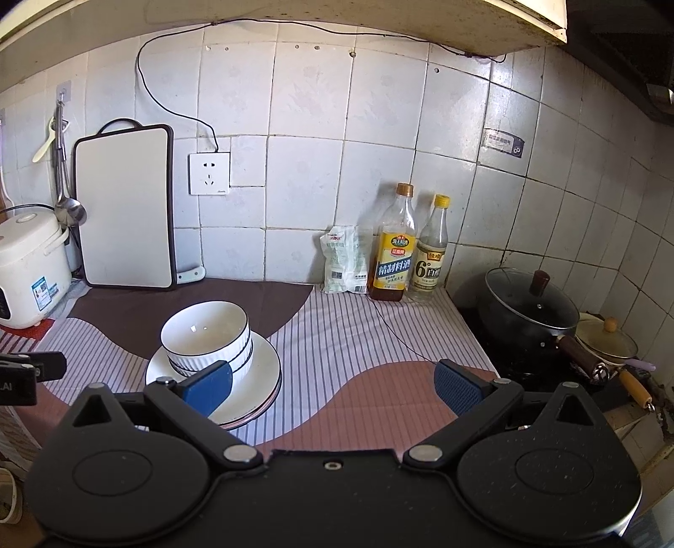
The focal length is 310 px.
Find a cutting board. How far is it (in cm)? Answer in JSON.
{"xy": [122, 170], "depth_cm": 52.5}
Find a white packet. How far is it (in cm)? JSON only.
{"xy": [345, 246], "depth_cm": 67.7}
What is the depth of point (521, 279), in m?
0.646
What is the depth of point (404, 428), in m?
0.419
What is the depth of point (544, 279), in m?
0.563
